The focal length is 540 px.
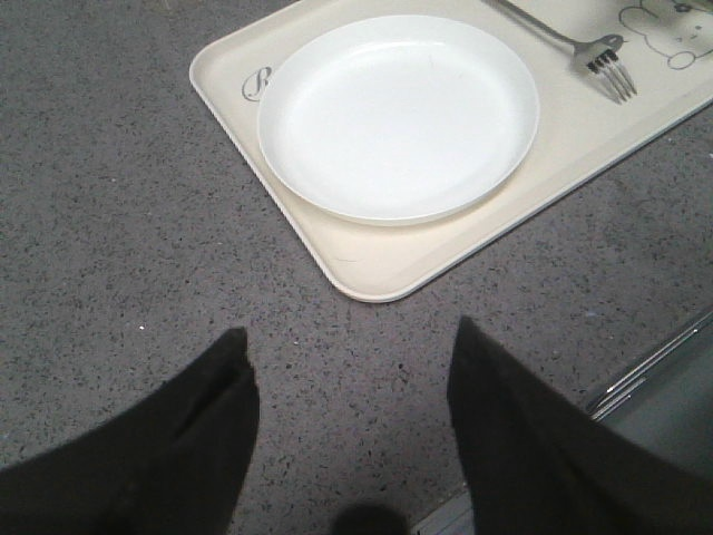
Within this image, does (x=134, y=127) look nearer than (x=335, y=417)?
No

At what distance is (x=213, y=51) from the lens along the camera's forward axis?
1.412ft

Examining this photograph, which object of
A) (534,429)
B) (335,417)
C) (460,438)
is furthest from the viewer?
(335,417)

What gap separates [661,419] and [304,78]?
306 millimetres

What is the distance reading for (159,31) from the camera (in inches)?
18.42

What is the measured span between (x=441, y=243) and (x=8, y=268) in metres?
0.274

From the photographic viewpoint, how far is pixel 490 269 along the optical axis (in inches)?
12.24

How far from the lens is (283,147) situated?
0.371 meters

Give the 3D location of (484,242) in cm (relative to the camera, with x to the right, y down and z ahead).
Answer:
(7.2, 0.0, 31.2)

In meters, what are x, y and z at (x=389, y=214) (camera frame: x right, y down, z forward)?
(0.020, -0.017, 0.334)

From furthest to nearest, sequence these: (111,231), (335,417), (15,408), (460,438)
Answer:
(111,231) → (15,408) → (335,417) → (460,438)

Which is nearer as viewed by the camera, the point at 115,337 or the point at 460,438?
the point at 460,438

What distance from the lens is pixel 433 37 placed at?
40.3cm

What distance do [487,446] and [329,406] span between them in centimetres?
19.1

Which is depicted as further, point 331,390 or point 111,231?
point 111,231

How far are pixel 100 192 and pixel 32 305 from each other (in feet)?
0.286

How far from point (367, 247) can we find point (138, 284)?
0.459 ft

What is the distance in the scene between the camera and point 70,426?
0.290m

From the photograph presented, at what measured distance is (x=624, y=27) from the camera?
0.400m

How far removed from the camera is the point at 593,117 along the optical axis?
35.9 cm

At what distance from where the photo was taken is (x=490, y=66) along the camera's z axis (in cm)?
38.2

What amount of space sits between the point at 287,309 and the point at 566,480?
0.820ft

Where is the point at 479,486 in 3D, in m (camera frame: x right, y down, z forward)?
(0.023, 0.045, 0.102)
